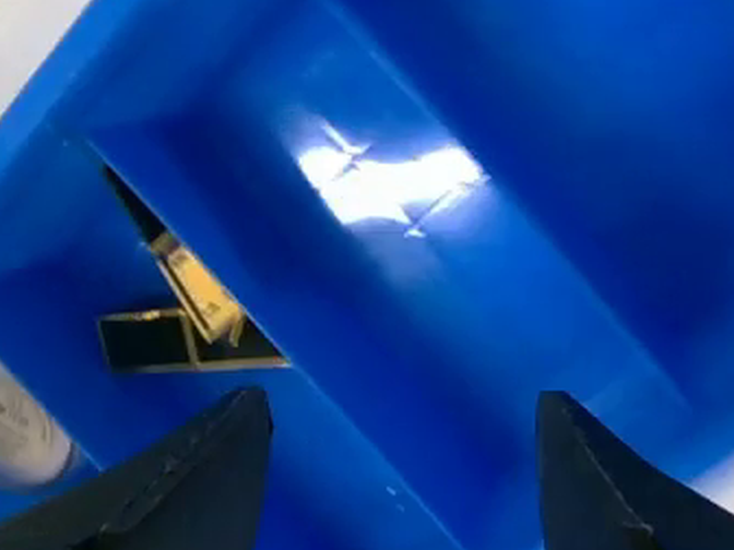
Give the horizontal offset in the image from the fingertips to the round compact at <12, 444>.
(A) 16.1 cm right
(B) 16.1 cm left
B
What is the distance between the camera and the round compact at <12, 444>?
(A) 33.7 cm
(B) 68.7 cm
A
